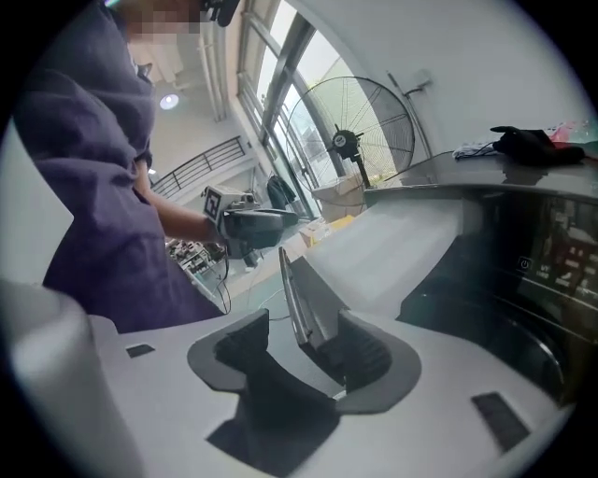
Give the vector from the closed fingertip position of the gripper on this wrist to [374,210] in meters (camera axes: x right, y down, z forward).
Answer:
(0.155, -0.114, 0.159)

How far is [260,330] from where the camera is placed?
87 mm

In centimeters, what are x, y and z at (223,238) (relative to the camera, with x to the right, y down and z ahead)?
(-17.4, -0.4, 29.1)

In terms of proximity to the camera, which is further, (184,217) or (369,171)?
(369,171)

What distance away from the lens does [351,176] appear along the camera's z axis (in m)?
1.26

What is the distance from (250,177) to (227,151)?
4.249 ft

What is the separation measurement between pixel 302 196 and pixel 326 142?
1.80m

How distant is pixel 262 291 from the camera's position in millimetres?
1875

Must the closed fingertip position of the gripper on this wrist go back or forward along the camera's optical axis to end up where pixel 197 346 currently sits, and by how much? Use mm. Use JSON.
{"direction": "back", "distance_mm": 61}

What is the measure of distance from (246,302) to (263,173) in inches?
147.96

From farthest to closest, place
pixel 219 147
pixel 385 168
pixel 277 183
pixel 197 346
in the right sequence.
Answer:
pixel 219 147
pixel 277 183
pixel 385 168
pixel 197 346

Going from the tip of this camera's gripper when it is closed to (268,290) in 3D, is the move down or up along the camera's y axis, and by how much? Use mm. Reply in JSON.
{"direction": "down", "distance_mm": 629}

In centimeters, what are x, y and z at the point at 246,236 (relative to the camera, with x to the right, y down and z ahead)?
(-11.1, -0.7, 27.1)

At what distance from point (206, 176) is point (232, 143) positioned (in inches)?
58.86

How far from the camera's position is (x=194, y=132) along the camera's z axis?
11.549 feet

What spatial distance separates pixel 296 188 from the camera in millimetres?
3456

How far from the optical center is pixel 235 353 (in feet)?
0.21

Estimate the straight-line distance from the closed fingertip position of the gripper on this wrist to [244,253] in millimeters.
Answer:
220

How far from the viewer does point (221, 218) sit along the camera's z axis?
25.2 cm

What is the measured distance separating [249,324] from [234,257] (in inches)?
9.67

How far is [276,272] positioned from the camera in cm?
215.2

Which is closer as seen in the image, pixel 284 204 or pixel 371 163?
pixel 371 163

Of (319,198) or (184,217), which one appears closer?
(184,217)

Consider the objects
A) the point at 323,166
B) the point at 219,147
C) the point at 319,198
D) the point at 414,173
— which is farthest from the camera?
the point at 219,147

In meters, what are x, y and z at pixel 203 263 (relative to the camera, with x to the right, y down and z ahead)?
(-3.099, 0.738, 3.884)

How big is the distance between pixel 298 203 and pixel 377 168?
3.15 meters

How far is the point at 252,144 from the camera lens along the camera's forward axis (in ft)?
11.70
